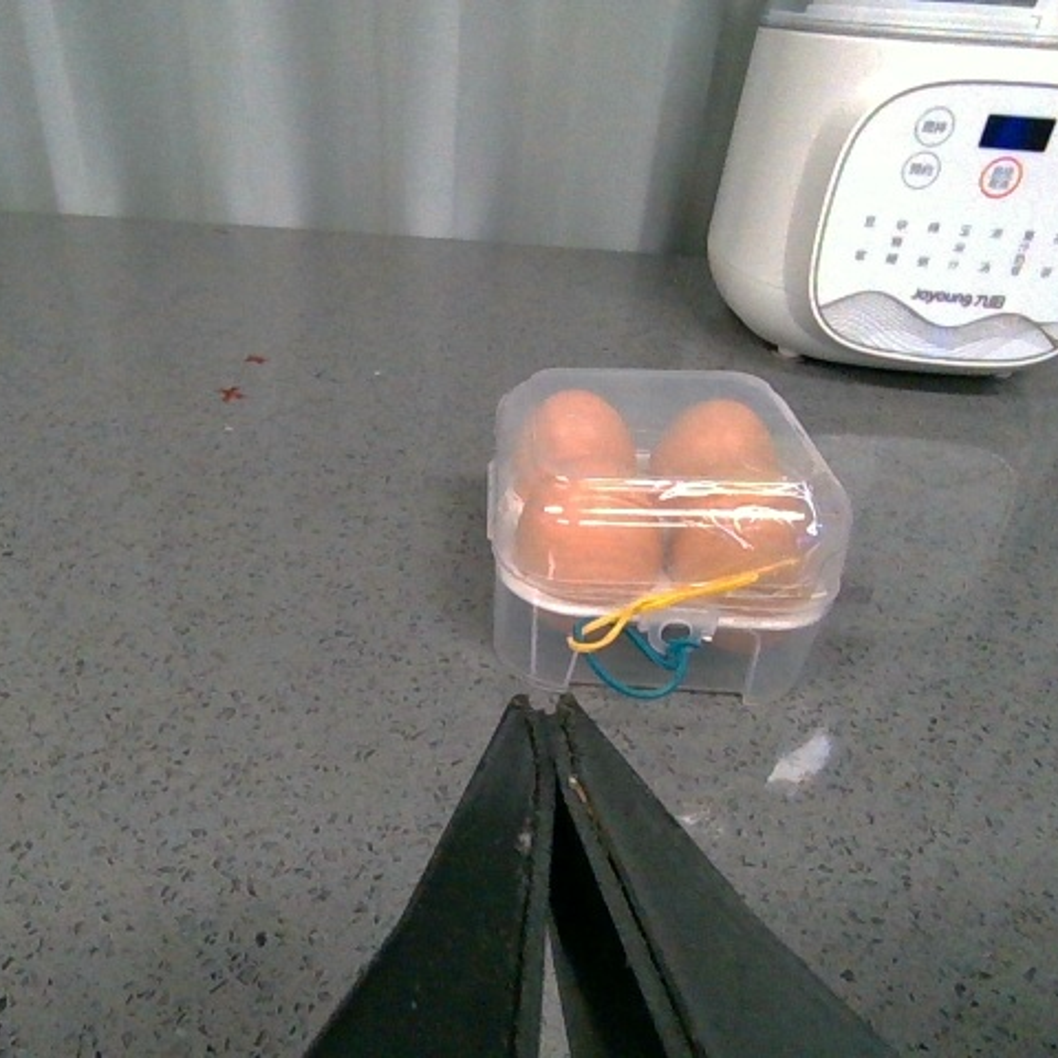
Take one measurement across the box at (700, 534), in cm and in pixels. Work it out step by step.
Real size ≈ 9.9 cm
Endpoints: (487, 526), (846, 540)
Size in pixels = √((846 - 487)² + (540 - 526)²) = 359 px
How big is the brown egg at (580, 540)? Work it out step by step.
Real size ≈ 4.1 cm
Endpoints: (516, 529), (662, 555)
Size in pixels = √((662 - 516)² + (555 - 529)²) = 148 px
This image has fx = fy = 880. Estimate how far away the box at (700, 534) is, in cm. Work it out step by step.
Depth = focal length × real size / size in pixels = 880 × 9.9 / 359 = 24.3 cm
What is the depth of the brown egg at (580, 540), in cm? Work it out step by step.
Depth = focal length × real size / size in pixels = 880 × 4.1 / 148 = 24.4 cm
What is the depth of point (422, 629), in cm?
28.2
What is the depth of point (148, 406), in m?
0.41
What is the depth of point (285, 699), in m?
0.25
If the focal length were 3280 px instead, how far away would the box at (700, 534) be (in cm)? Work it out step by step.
Depth = focal length × real size / size in pixels = 3280 × 9.9 / 359 = 90.5 cm
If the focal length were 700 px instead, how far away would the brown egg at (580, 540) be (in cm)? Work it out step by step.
Depth = focal length × real size / size in pixels = 700 × 4.1 / 148 = 19.4 cm
